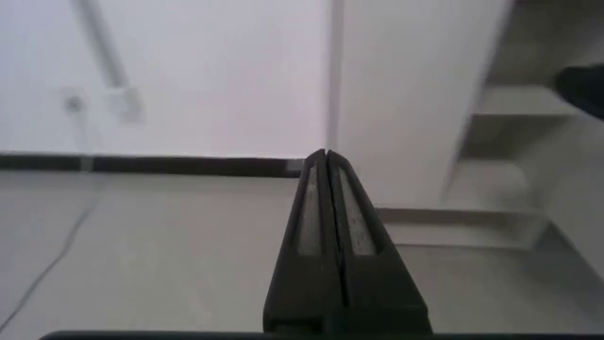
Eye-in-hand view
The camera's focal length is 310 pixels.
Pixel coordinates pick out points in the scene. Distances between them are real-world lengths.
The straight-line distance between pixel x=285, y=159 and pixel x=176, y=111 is 29.0 cm.
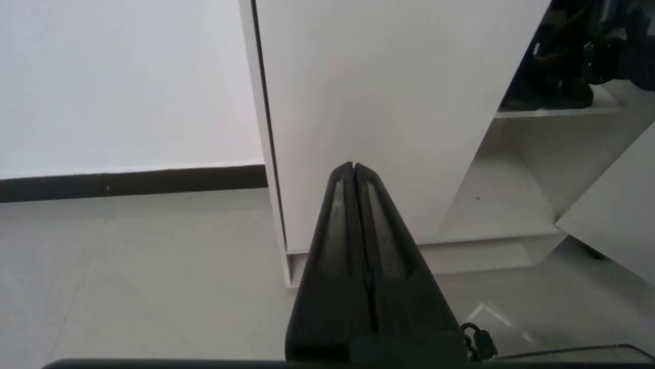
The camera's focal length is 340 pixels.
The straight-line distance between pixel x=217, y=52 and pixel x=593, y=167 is 52.1 cm.
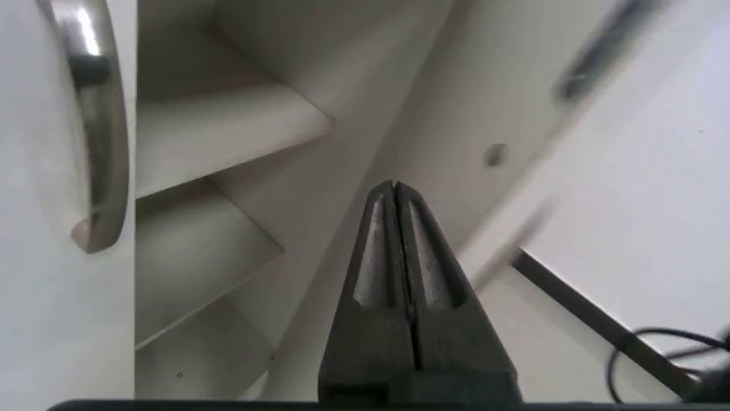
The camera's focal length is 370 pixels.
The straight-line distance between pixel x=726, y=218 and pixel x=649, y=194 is 14.8 cm.
